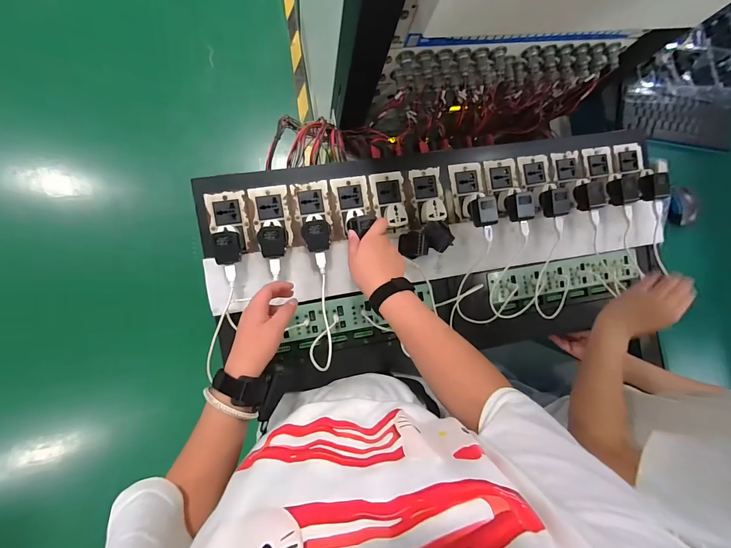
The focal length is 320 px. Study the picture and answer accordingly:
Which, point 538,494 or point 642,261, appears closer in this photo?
point 538,494

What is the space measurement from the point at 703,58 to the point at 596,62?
0.308 meters

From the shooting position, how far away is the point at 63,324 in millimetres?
1597

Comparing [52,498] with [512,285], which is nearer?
[512,285]

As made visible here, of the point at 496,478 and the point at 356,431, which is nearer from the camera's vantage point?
the point at 496,478

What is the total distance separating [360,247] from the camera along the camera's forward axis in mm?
481

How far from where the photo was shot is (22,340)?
1.483 meters

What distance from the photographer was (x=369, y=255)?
0.478 metres

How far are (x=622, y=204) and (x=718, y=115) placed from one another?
1.415 ft

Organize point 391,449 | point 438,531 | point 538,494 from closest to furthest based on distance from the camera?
point 438,531 < point 538,494 < point 391,449

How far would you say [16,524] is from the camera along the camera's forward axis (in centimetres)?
153.7

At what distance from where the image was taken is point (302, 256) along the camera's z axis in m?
0.562

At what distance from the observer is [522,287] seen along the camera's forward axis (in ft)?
2.066

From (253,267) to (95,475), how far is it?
208.9 centimetres

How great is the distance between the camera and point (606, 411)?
0.414 meters

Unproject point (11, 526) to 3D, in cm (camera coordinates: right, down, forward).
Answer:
(-167.5, 119.6, 152.5)

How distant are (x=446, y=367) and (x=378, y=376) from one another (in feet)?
0.500

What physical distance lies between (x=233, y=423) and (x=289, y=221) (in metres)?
0.323

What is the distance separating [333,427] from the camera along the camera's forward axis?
0.308 meters

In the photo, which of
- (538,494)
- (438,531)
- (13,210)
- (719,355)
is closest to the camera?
(438,531)

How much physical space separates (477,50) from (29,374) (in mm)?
2193

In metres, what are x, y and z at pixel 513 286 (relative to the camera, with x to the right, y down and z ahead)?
(0.281, 0.023, 0.611)

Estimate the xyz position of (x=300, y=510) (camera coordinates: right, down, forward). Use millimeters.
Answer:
(-44, 159, 217)
